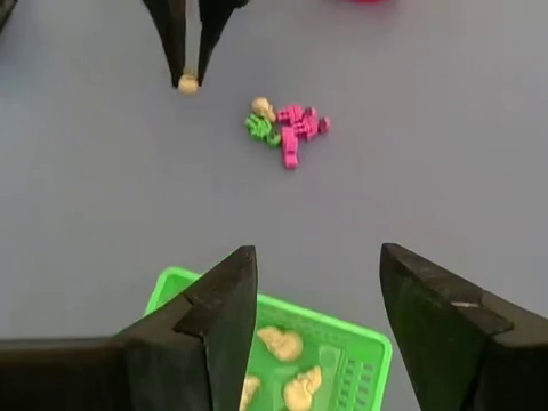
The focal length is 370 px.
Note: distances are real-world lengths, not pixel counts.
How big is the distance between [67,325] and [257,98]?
0.241 m

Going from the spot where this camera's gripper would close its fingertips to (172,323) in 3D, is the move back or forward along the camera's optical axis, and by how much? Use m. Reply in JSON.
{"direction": "back", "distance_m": 0.044}

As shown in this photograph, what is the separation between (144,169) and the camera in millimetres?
315

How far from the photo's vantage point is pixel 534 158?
345mm

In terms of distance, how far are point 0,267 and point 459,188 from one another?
1.248 feet

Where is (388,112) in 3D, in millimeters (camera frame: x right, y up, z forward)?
(109, 88, 350)

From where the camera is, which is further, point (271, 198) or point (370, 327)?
point (271, 198)

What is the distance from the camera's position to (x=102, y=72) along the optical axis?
0.343 m

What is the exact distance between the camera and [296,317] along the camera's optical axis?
23.8 centimetres

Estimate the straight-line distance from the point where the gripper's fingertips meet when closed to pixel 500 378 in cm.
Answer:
5.8

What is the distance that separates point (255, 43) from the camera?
0.366 metres

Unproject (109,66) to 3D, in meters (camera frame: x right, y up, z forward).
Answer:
(-0.153, 0.129, 0.346)

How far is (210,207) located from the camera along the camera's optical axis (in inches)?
12.11

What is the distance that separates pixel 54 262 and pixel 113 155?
9.7 centimetres

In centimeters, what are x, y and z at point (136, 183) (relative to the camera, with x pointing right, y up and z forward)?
(-11.4, 1.9, 31.0)

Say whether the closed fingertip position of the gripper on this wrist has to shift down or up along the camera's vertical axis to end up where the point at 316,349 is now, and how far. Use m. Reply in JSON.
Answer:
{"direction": "down", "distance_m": 0.087}

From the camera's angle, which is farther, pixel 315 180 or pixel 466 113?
pixel 466 113

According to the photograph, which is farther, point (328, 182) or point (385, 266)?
point (328, 182)

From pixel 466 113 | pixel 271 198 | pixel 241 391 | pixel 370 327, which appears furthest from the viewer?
pixel 466 113

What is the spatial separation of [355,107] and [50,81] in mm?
279

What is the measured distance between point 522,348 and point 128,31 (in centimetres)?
40.3

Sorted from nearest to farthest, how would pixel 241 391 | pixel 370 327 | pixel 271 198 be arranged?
pixel 241 391 → pixel 370 327 → pixel 271 198

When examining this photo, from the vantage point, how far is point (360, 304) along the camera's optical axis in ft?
0.951

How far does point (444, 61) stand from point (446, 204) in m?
0.158

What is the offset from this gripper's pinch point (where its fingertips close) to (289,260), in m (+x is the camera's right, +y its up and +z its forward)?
(0.000, -0.025, 0.189)

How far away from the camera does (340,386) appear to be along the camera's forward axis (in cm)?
26.0

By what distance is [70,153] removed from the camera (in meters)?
0.315
